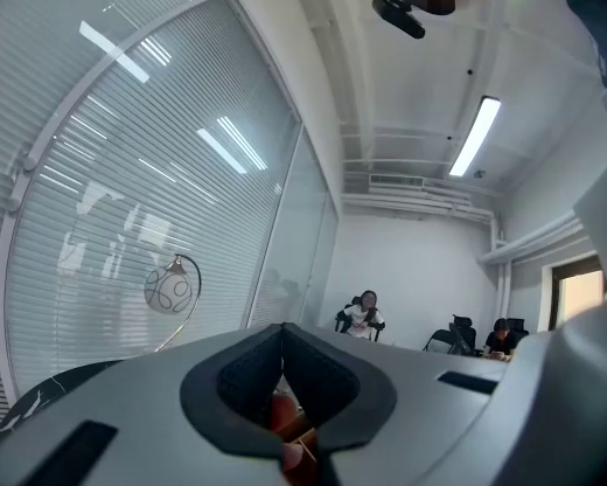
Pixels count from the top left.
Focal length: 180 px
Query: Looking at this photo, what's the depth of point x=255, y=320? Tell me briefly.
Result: Looking through the camera, point x=255, y=320 is about 1.07 m away.
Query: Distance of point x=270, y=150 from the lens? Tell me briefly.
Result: Point x=270, y=150 is at a depth of 1.00 m.
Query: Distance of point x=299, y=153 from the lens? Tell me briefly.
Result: Looking through the camera, point x=299, y=153 is about 1.37 m away.
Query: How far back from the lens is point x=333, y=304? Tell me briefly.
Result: The camera sees point x=333, y=304 at a depth of 2.87 m.
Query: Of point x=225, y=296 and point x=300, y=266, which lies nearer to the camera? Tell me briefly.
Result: Looking at point x=225, y=296 and point x=300, y=266, the camera sits closer to point x=225, y=296.
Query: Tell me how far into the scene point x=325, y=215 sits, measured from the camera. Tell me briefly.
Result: The camera sees point x=325, y=215 at a depth of 2.32 m.
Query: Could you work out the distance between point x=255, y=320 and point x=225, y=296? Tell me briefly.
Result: The 3D distance between point x=255, y=320 and point x=225, y=296 comes to 0.35 m.
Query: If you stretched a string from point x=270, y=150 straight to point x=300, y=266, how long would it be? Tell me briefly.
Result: Going straight from point x=270, y=150 to point x=300, y=266 covers 1.09 m.
